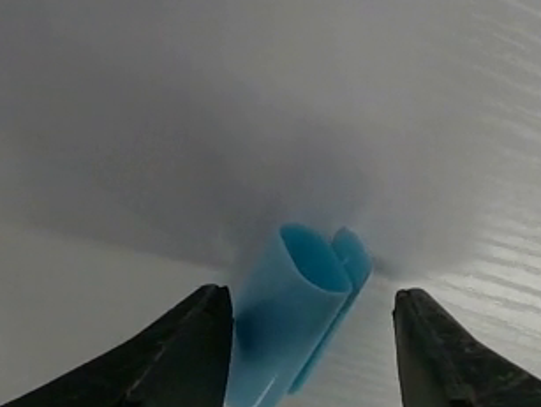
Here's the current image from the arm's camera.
What depth does the camera see pixel 163,337 at (inches)? Tell me briefly.
Pixel 163,337 sits about 4.4 in away.
Estimate the distance from the camera to pixel 467,386. [inches] Tell me briefly.
The camera is 3.4 in from pixel 467,386.
Are the camera and pixel 106,328 separated by more than 3 in? True or false?
True.
Tell me how far it is between pixel 106,328 and pixel 136,319. [inches] Tell me briefly.
That's roughly 0.3 in.
Pixel 314,50 closer than 3 in to the lens? True or false?
False.
In this picture, how far from the camera is pixel 136,319 (inches)? Tell me briefly.
I'd estimate 6.6 in.
what depth is pixel 355,124 at
[inches] Tell me briefly.
Estimated at 5.5 in.
